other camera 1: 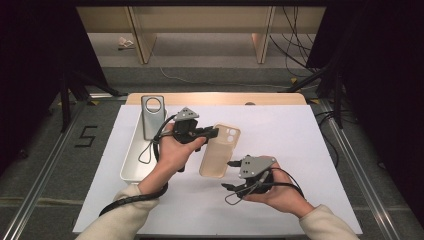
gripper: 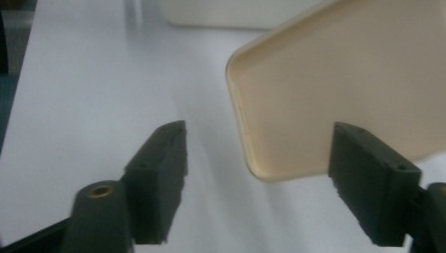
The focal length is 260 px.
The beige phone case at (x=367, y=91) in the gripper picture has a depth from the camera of 12.8 centimetres.
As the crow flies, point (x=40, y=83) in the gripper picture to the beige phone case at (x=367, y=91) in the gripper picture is 23.7 centimetres.
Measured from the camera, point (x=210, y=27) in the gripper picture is 30.0 centimetres away.
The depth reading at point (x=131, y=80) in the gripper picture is 23.6 centimetres.
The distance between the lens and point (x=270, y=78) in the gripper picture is 15.2 centimetres.
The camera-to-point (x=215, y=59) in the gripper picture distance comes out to 27.2 centimetres.
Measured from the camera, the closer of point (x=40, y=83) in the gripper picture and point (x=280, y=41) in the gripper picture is point (x=280, y=41) in the gripper picture.
